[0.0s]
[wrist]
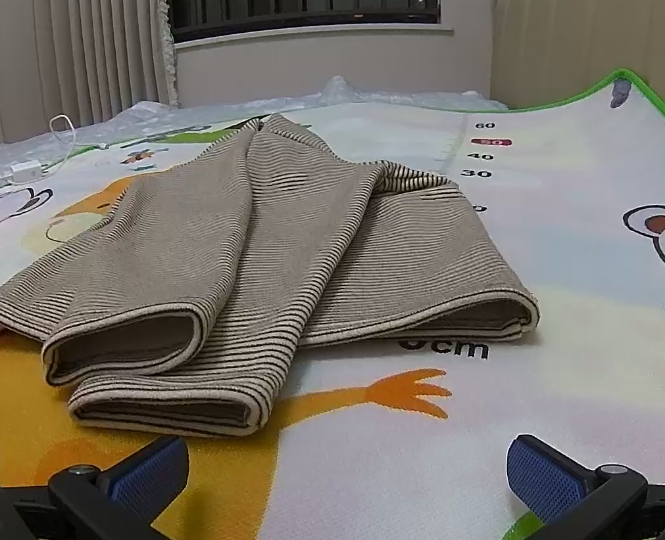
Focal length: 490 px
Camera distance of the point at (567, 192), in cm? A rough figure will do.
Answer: 42 centimeters
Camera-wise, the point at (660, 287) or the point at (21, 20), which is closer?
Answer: The point at (660, 287)
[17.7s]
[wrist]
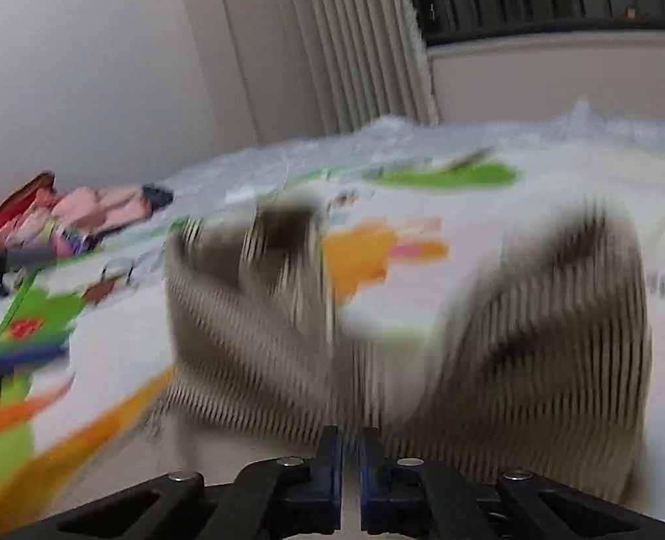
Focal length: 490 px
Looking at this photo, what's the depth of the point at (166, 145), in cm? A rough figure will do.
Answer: 187 centimeters
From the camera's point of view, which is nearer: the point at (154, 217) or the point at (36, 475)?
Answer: The point at (36, 475)
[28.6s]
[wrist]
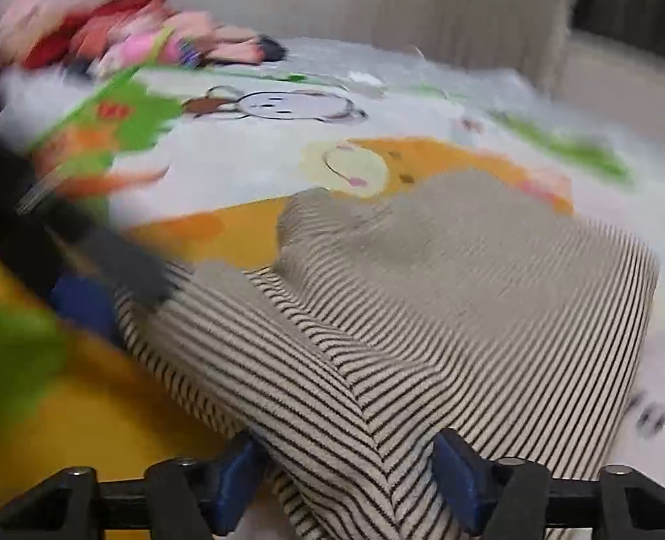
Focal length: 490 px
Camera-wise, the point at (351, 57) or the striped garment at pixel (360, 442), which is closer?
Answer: The striped garment at pixel (360, 442)
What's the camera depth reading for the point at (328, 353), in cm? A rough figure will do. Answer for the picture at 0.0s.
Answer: 21 centimeters
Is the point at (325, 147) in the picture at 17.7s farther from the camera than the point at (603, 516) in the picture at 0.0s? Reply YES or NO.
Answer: YES
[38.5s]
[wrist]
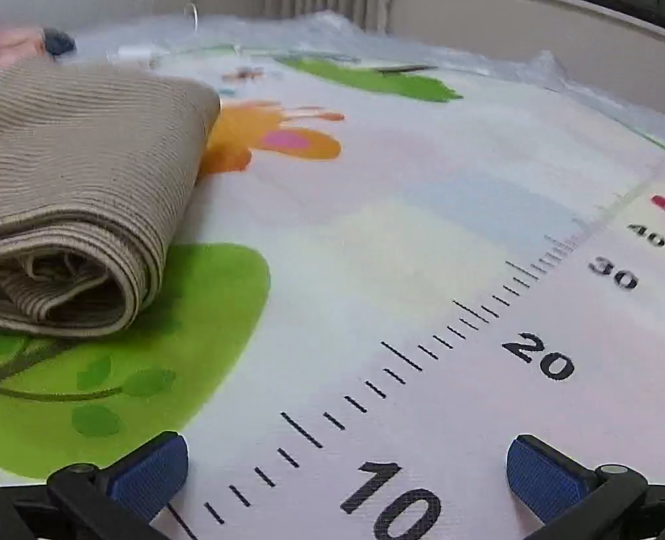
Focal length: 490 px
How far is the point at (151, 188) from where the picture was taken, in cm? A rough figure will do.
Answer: 20 centimeters
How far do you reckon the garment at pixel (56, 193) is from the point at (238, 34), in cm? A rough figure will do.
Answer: 95 centimeters
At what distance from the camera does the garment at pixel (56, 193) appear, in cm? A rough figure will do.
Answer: 18 centimeters
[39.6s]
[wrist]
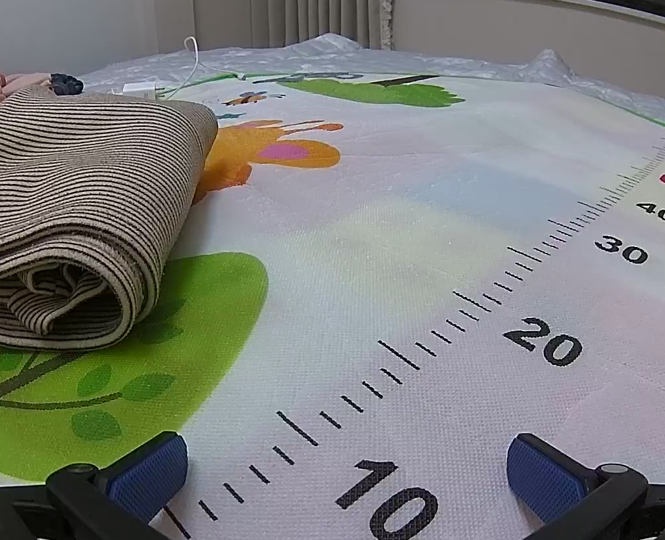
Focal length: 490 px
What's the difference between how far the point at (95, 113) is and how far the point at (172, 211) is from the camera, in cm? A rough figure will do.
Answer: 4 centimeters
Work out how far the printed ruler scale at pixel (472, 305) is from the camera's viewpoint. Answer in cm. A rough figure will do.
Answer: 20 centimeters
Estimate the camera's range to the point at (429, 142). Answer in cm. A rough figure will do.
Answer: 39 centimeters
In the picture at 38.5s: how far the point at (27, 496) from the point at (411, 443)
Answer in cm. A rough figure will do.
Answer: 12 centimeters
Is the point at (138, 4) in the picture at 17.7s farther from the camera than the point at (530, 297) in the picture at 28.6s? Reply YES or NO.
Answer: YES
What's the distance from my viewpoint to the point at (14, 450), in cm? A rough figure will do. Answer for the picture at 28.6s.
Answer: 16 centimeters
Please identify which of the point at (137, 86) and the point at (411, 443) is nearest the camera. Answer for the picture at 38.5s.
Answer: The point at (411, 443)
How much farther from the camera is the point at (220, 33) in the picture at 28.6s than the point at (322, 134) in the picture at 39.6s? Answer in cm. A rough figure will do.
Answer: 70 centimeters
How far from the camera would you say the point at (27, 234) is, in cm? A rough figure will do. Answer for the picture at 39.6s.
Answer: 17 centimeters
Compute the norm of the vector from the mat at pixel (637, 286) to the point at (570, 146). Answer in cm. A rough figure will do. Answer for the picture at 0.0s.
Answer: 36 centimeters
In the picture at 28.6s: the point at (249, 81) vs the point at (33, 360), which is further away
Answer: The point at (249, 81)
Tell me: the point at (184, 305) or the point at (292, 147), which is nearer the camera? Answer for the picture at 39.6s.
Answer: The point at (184, 305)
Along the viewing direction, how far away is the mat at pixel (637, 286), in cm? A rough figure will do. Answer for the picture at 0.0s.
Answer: 26 centimeters
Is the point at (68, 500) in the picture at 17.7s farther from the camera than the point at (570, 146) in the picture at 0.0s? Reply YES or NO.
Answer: NO
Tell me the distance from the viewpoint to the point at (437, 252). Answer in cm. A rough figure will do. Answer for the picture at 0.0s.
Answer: 28 centimeters
